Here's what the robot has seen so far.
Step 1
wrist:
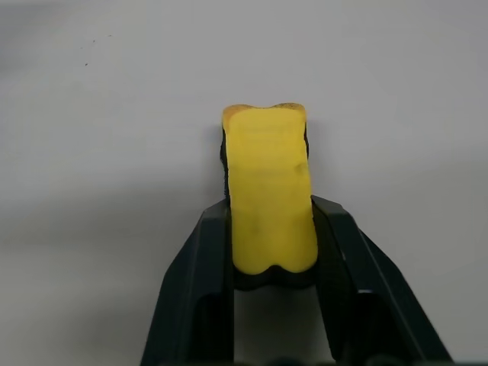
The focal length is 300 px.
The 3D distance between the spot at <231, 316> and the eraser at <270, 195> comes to 37 millimetres.
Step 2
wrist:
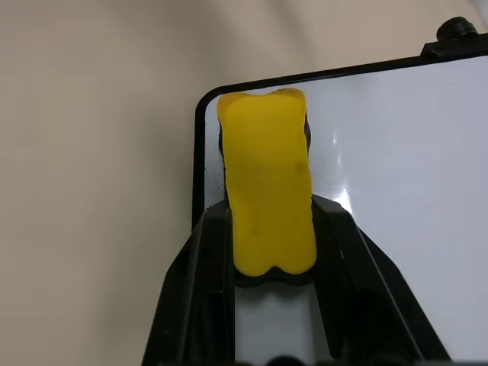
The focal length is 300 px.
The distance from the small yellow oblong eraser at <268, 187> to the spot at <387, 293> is 43 millimetres.
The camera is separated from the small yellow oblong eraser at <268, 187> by 92 millimetres.
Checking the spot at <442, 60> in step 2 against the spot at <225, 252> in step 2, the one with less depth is the spot at <225, 252> in step 2.
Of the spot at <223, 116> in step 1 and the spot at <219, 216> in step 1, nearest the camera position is the spot at <219, 216> in step 1.
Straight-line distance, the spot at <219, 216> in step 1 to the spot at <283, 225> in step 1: 19 millimetres.
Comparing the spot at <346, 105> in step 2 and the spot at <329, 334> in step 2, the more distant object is the spot at <346, 105> in step 2.
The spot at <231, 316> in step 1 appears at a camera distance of 69 millimetres.
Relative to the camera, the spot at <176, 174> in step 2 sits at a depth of 113 millimetres.
